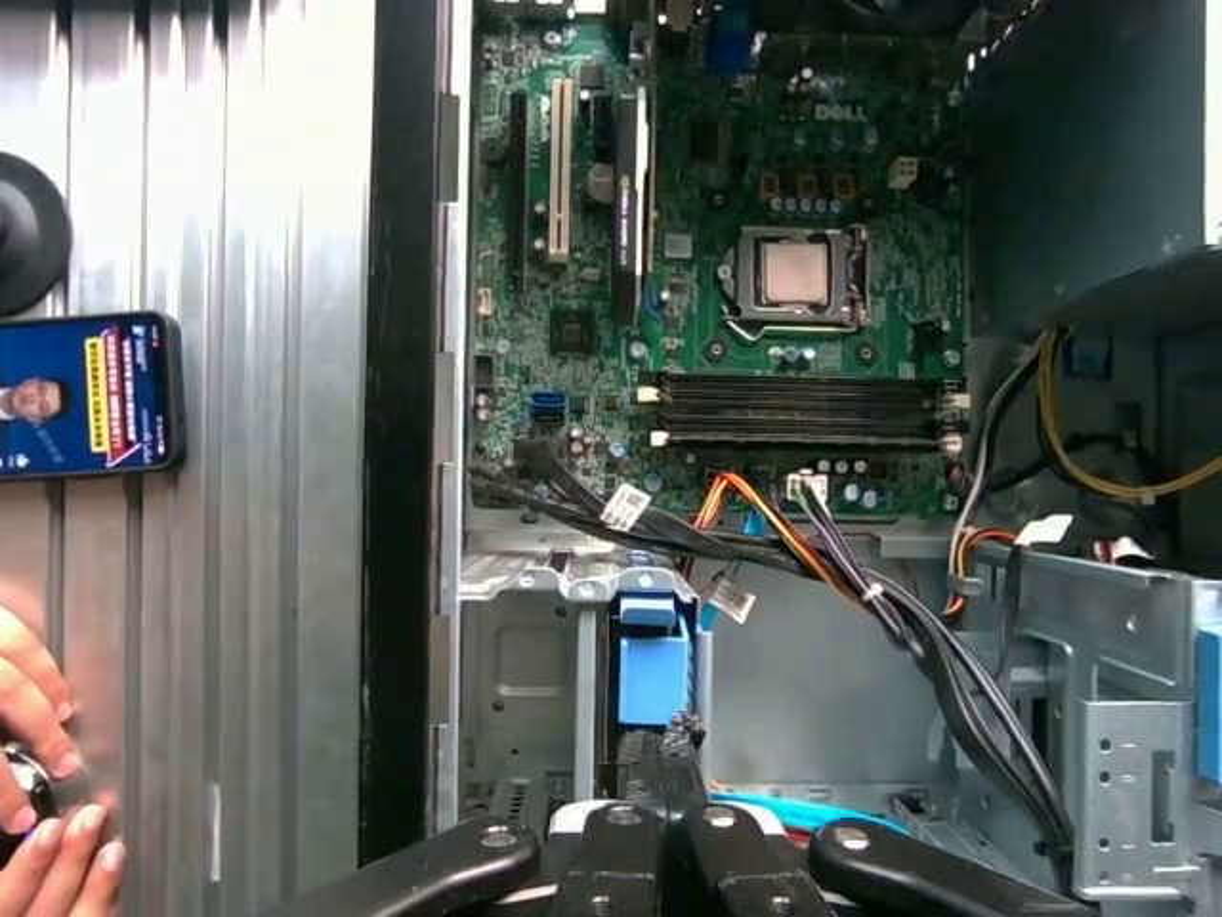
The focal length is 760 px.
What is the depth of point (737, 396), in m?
0.366
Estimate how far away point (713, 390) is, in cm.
36.5
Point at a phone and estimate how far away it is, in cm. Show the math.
Position in the image: (90, 383)
Edges: (85, 315), (94, 475)
Apparent size = sqrt((94 - 85)^2 + (475 - 315)^2) = 160 px
Real size ≈ 7.9 cm
Distance from the camera = focal length * real size / apparent size = 760 * 7.9 / 160 = 37.5 cm
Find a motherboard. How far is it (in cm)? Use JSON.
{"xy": [718, 285], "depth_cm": 37.4}
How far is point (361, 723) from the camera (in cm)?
21.2
